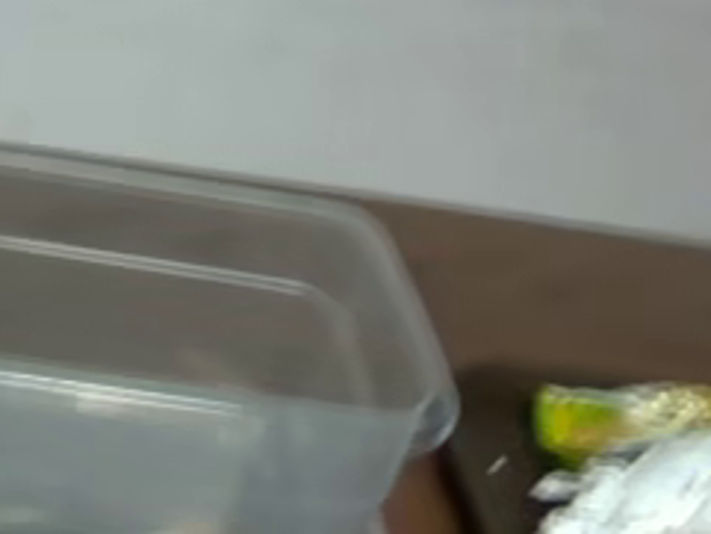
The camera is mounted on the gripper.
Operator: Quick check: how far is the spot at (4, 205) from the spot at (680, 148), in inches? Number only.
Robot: 19
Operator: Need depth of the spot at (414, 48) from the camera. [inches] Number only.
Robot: 24
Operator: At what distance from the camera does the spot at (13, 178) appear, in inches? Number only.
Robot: 13
